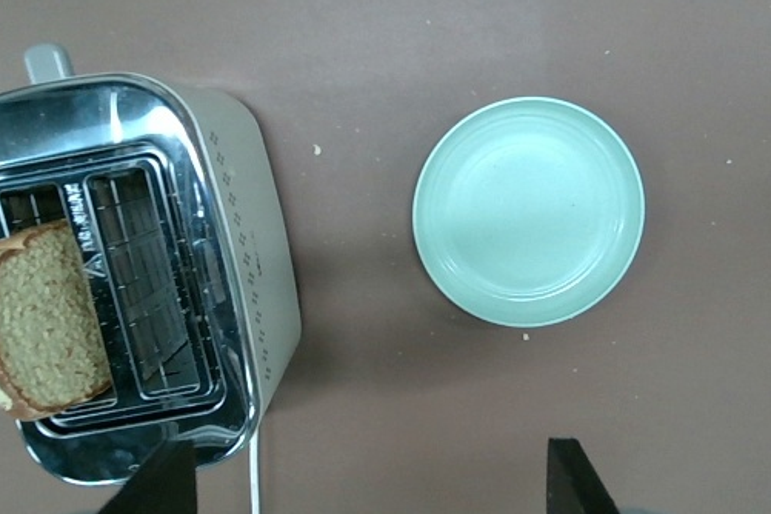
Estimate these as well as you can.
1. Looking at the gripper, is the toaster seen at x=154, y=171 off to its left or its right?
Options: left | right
left
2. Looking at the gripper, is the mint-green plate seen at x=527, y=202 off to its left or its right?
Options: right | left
right
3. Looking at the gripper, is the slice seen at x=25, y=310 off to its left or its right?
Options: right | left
left
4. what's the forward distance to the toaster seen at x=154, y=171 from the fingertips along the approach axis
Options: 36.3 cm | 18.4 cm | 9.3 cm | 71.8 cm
18.4 cm
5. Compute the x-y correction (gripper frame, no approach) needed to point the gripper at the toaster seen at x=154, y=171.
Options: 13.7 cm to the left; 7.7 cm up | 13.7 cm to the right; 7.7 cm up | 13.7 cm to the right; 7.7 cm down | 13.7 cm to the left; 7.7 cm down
13.7 cm to the left; 7.7 cm up
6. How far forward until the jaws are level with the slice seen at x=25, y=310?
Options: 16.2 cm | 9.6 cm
16.2 cm
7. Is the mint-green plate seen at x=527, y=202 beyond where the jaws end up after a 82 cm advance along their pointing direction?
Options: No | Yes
No
